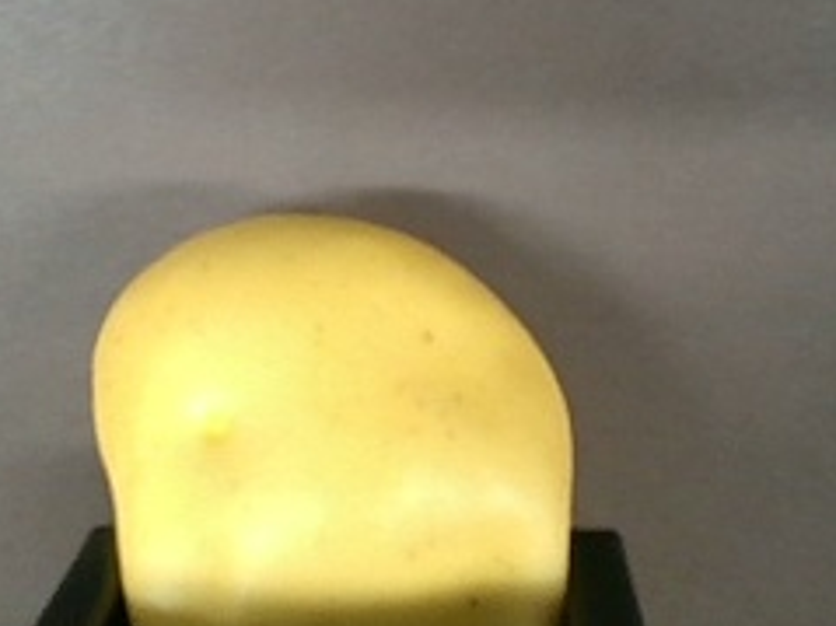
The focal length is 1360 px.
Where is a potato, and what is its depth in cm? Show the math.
Location: (334, 428)
Edge pixels: (127, 592), (561, 592)
Span in pixels = 561 - 127 = 434 px
Actual span ≈ 4.5 cm
Depth = focal length * actual span / span in pixels = 1360 * 4.5 / 434 = 14.1 cm
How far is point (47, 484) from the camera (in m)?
0.175
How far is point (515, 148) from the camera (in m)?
0.168
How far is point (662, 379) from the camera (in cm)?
17.3
